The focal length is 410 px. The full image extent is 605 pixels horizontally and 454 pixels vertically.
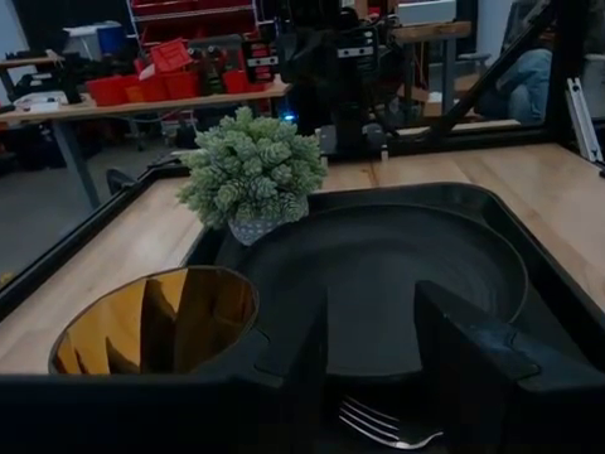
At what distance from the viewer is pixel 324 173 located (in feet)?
1.522

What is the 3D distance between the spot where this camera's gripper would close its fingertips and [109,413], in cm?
8.1

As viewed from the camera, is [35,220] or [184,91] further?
[35,220]

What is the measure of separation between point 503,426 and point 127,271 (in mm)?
476

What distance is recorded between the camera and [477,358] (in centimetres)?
6.8

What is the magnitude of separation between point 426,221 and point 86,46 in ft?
14.766

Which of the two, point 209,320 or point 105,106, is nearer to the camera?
point 209,320

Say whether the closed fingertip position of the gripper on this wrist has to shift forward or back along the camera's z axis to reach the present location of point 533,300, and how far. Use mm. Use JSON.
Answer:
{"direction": "forward", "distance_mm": 216}

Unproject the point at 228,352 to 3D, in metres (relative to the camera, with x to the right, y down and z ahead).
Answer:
(-0.012, 0.020, 0.067)

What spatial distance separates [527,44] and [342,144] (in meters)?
0.340

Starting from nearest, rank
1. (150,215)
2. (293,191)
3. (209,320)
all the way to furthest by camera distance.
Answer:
(209,320) → (293,191) → (150,215)

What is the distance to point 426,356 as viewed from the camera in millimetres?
93

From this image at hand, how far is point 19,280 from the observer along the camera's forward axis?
0.467 meters

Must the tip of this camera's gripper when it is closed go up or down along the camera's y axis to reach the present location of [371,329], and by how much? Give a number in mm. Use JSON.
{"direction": "down", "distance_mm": 61}

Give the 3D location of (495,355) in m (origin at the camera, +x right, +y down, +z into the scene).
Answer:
(0.031, 0.021, 0.063)

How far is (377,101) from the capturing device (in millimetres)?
706

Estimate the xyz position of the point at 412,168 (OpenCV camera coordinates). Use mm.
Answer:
(182, -96, 657)

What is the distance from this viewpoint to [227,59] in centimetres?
218.0

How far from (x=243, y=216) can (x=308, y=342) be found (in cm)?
34.6

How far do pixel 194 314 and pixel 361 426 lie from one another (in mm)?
124

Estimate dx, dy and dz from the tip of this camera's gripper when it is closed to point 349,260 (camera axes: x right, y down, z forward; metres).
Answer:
(0.029, 0.014, 0.311)

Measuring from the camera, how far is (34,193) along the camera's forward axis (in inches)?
144.83

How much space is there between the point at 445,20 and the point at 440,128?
5.510ft

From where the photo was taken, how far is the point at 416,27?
2.048 meters

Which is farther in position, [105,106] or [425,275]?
[105,106]

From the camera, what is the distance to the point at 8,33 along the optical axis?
4644 millimetres

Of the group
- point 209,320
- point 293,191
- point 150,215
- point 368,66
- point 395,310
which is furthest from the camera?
point 150,215
